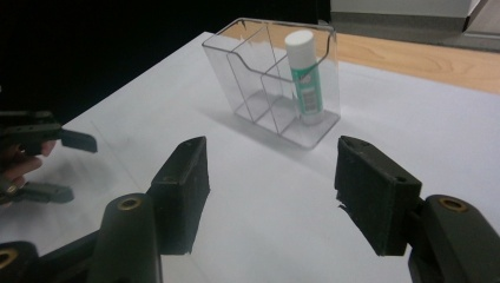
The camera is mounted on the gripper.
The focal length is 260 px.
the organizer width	13 cm
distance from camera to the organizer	24 cm
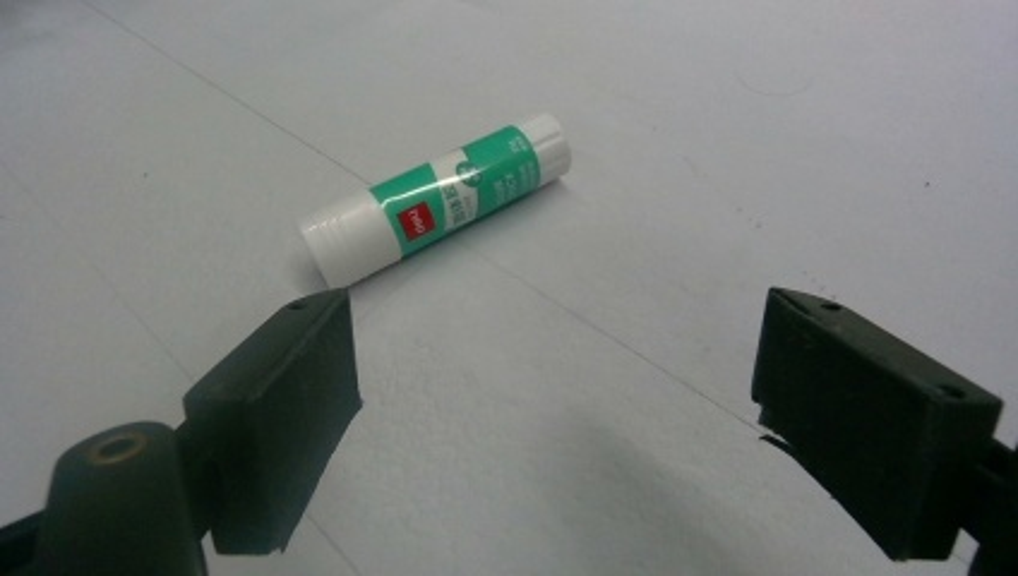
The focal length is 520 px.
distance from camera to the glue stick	17 cm
